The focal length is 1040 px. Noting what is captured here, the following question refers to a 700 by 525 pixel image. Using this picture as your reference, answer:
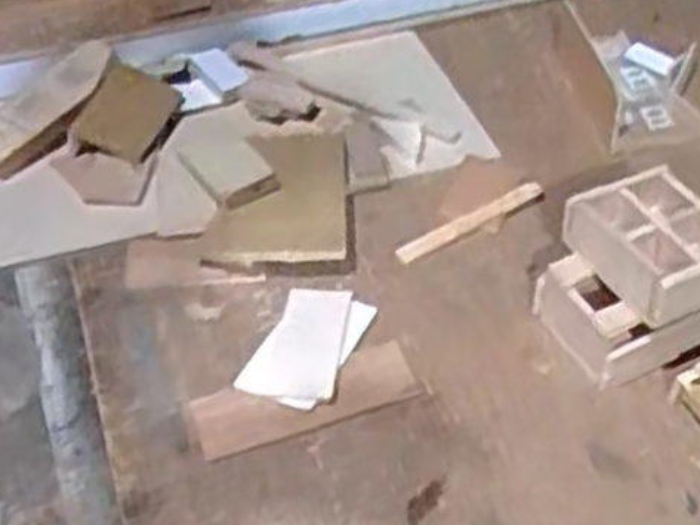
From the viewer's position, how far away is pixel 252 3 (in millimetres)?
1189

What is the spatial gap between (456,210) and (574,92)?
20.9 centimetres

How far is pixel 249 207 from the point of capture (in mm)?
948

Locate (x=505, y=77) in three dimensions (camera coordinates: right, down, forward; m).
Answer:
(0.169, -0.201, 1.118)

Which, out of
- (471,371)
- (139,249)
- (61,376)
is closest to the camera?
(471,371)

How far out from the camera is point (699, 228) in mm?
823

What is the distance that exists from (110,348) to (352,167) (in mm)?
285

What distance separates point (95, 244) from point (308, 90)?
0.288 m

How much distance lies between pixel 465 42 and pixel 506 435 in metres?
0.572

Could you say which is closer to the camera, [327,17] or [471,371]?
[471,371]

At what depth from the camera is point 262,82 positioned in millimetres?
1115

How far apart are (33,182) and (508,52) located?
0.528 meters

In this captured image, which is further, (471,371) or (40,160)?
(40,160)

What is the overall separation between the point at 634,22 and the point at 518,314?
46.3 centimetres

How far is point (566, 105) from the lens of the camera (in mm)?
1067

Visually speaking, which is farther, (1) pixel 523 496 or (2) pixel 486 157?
(2) pixel 486 157

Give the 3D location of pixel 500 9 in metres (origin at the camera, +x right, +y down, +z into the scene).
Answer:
(0.180, -0.302, 1.227)

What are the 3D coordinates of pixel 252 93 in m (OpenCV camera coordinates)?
(-0.104, -0.179, 1.106)

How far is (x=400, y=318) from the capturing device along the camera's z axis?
2.922ft

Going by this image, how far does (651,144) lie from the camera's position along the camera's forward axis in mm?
1014

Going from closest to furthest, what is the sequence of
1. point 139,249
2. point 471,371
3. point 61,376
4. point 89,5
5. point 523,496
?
point 523,496 → point 471,371 → point 139,249 → point 89,5 → point 61,376

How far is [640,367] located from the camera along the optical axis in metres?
0.821

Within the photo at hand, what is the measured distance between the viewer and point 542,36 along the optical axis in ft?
3.764
